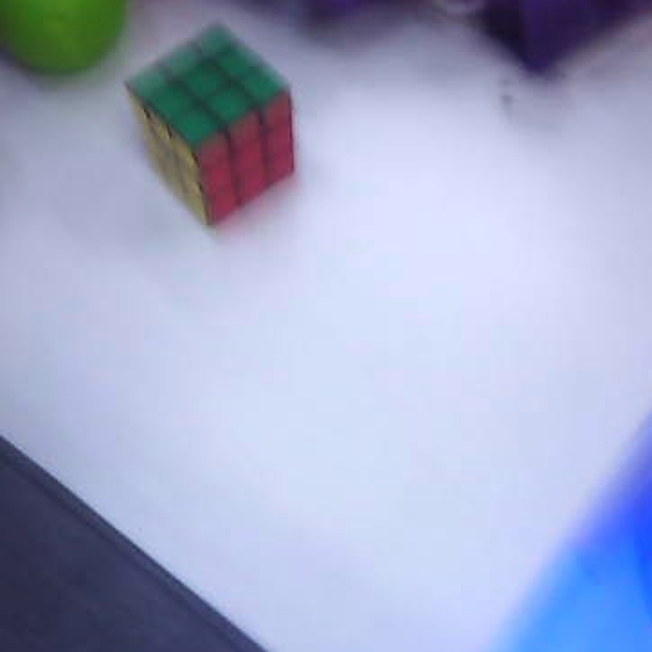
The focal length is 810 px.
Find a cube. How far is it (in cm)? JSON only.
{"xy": [213, 107], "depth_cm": 37.7}
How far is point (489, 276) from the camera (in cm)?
39.1
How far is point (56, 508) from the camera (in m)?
0.345
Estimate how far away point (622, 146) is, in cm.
41.2
